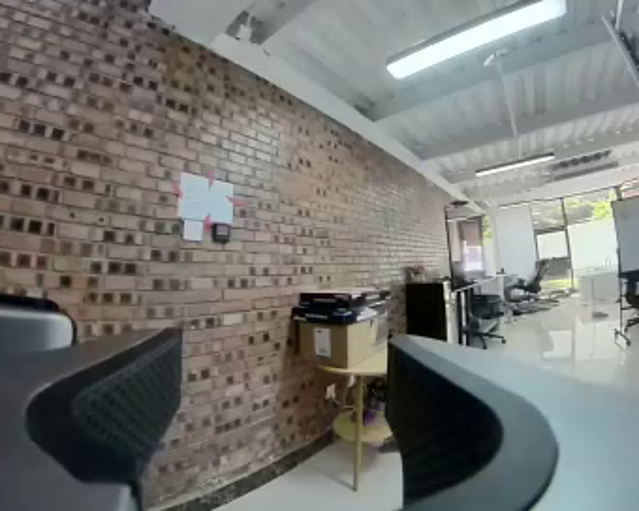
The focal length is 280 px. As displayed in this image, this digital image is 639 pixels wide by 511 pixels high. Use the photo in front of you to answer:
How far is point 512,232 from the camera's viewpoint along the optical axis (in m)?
3.63

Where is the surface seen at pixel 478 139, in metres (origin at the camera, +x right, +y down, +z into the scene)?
(2.177, -1.457, 3.391)

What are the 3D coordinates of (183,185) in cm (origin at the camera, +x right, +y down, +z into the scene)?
(-62.3, -30.9, 117.3)

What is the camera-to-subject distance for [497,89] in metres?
2.44

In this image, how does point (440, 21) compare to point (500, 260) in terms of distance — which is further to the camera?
point (500, 260)

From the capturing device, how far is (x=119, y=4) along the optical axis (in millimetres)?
816

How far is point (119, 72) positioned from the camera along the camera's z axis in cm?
88.5

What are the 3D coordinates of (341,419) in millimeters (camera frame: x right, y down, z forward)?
(153, 1058, 1770)

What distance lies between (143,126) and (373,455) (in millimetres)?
2291

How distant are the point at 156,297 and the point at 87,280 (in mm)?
291

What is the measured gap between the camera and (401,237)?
3.07 metres

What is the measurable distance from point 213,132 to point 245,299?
889mm

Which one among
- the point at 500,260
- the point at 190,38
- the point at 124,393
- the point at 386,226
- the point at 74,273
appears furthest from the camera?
the point at 500,260

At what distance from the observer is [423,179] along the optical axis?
393.5 cm

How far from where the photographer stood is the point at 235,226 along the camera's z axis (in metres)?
1.41

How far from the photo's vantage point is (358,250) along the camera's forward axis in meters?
2.33

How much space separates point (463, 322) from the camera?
10.061 feet

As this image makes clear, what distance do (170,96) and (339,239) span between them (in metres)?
1.49

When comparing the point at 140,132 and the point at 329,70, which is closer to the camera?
the point at 140,132

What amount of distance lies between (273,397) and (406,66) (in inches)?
85.86

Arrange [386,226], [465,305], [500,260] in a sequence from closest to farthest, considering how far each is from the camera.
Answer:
[386,226], [465,305], [500,260]

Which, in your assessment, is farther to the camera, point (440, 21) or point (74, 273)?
point (440, 21)

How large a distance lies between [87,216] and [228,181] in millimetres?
705
